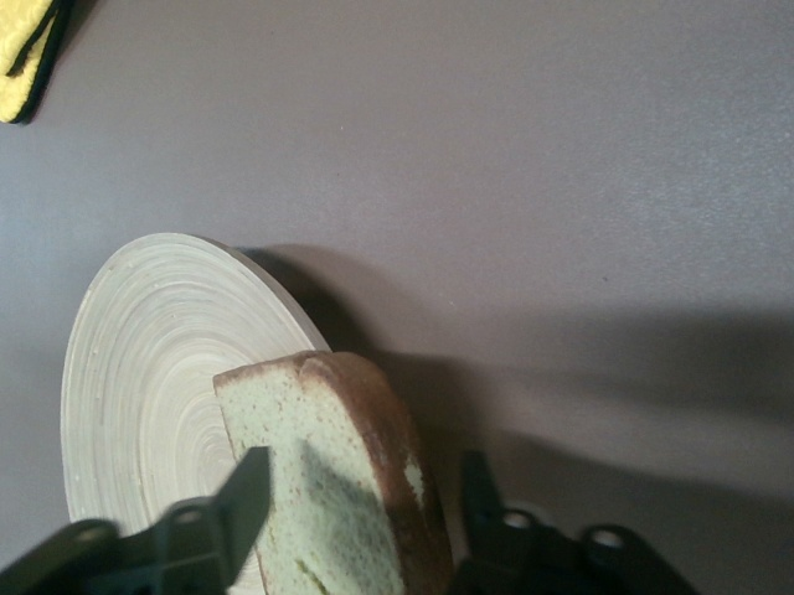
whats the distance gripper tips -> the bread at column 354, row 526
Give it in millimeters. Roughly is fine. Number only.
18
